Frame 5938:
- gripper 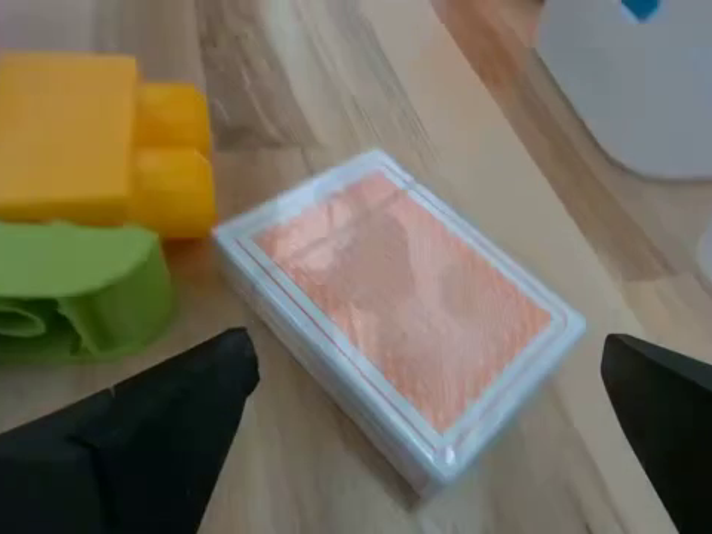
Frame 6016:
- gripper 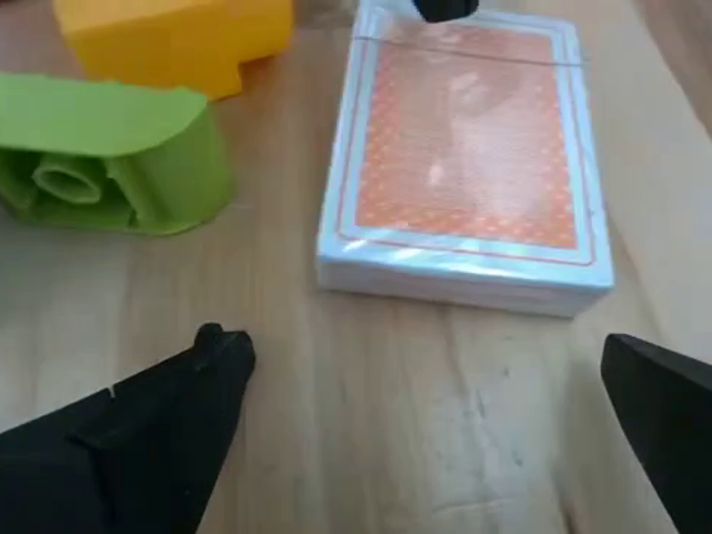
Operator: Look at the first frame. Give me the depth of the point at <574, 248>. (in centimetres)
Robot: 17.7 centimeters
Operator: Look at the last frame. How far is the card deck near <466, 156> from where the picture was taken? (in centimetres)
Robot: 11.6 centimeters
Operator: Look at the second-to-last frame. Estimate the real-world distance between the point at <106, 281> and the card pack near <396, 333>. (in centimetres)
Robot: 6.9 centimeters
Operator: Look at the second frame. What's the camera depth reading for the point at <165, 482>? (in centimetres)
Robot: 7.5 centimeters
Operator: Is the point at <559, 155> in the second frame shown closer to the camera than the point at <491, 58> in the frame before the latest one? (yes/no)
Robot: yes
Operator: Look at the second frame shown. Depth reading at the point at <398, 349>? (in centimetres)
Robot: 11.4 centimeters
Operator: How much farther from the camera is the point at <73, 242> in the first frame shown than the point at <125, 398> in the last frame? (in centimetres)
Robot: 4.0 centimeters
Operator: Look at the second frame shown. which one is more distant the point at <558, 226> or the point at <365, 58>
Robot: the point at <365, 58>
